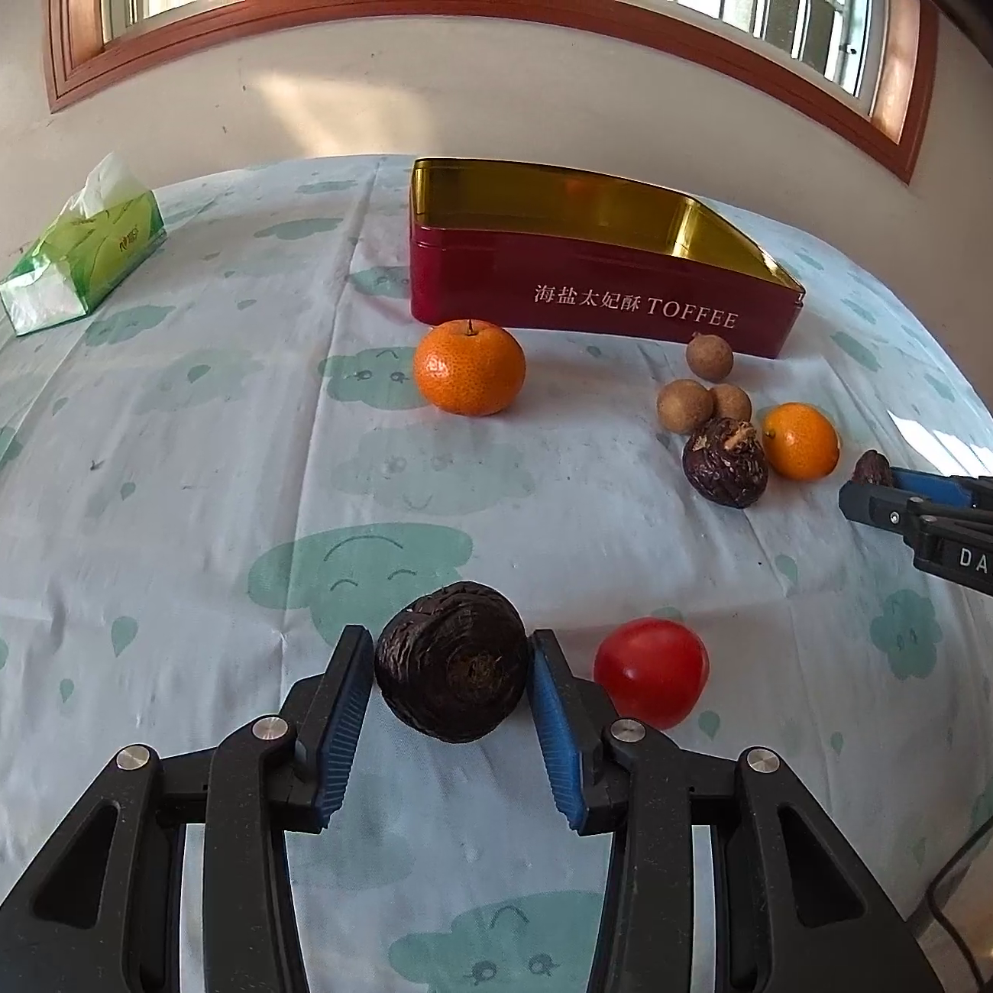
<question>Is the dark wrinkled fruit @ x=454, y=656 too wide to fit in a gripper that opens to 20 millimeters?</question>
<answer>yes</answer>
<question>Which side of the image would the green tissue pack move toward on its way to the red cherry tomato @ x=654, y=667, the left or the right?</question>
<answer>right</answer>
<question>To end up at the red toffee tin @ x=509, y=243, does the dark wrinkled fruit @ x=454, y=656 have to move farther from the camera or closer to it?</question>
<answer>farther</answer>
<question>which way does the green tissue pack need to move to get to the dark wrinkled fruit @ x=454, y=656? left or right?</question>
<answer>right</answer>
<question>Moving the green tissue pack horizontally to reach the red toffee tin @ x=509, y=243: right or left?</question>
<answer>right</answer>
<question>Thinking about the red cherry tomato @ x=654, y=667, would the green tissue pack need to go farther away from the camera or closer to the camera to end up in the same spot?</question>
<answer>closer</answer>
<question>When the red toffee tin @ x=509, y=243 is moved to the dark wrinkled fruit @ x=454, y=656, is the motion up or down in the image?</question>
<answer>down</answer>
